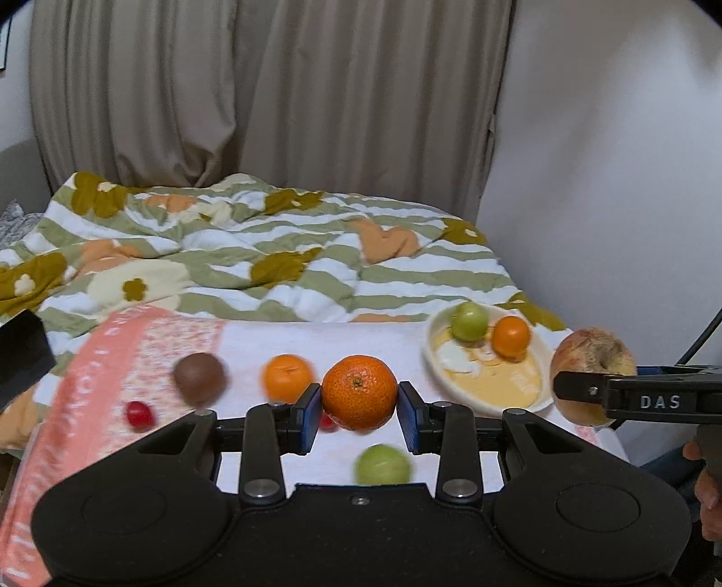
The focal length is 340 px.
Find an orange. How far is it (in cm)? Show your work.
Position in the image: (359, 386)
Endpoints: (359, 355), (359, 430)
Apparent span = 430 - 355 = 75 px
Actual span ~ 3.2 cm
Distance from the camera = focal length * actual span / apparent span = 340 * 3.2 / 75 = 14.5 cm
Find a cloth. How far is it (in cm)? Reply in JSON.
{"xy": [369, 96], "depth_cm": 116.9}
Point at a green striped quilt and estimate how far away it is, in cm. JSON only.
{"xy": [242, 247], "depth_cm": 87.9}
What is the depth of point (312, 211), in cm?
115.2
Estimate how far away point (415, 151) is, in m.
1.388
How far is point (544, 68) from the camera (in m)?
0.838
